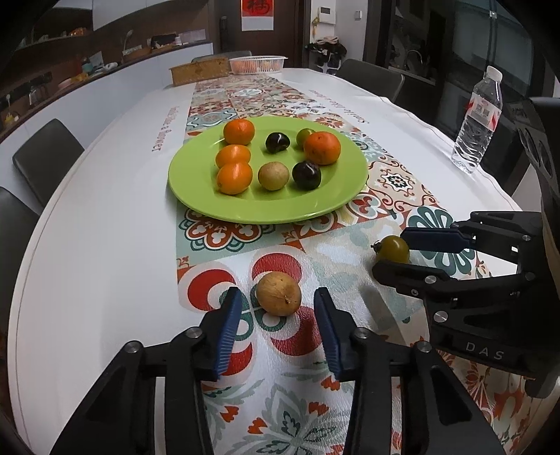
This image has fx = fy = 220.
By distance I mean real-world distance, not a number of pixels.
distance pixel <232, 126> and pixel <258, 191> Approximately 10.6 cm
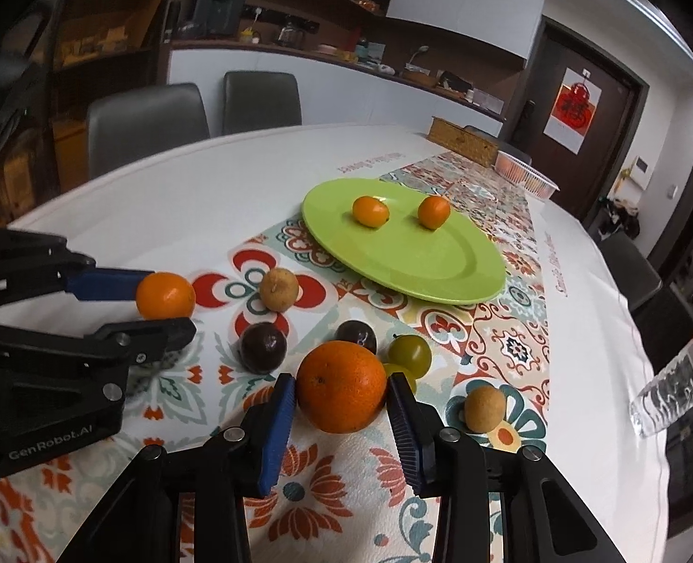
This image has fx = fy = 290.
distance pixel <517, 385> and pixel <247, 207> Approximately 30.0 cm
